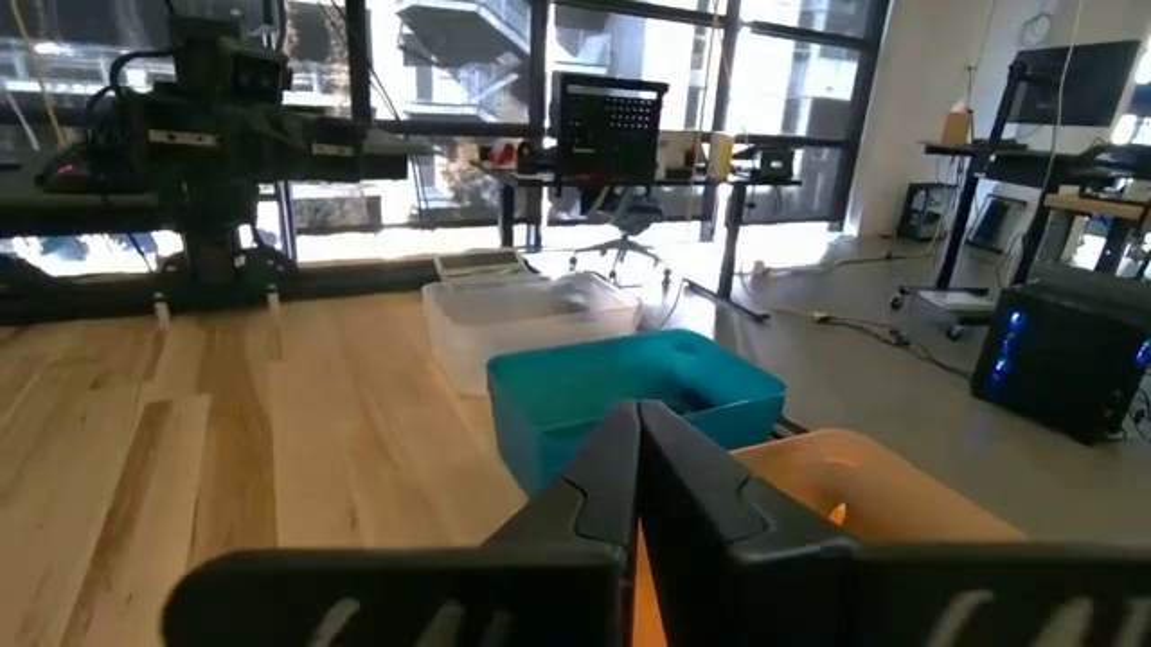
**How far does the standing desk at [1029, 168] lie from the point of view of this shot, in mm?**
roughly 2945 mm

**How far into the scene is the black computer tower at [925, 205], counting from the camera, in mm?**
roughly 5362 mm

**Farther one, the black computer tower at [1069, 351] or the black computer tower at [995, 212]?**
the black computer tower at [995, 212]

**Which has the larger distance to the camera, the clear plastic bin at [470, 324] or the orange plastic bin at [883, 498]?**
the clear plastic bin

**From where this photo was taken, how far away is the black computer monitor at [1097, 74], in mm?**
roughly 2717 mm

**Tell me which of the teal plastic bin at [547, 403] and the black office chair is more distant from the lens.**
the black office chair

